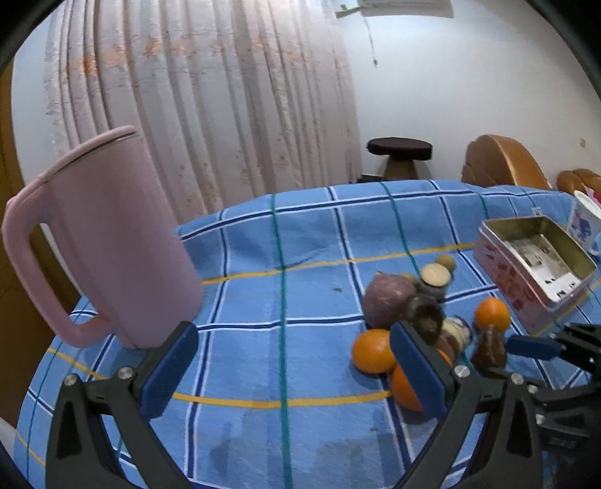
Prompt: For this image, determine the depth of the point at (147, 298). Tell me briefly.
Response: 184 mm or so.

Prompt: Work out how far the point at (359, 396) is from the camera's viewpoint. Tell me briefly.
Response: Close to 139 mm.

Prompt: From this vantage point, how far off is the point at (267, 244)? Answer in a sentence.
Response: It's roughly 289 mm from the lens.

